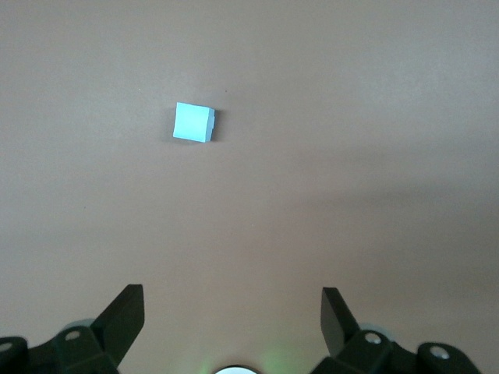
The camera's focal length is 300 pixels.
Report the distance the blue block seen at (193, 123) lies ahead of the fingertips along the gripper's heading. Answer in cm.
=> 38
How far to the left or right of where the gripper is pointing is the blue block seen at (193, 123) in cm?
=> 9 left
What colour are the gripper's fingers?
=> The gripper's fingers are black.
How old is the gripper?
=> The photo can't show how old the gripper is.
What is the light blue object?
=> A small cube-shaped block
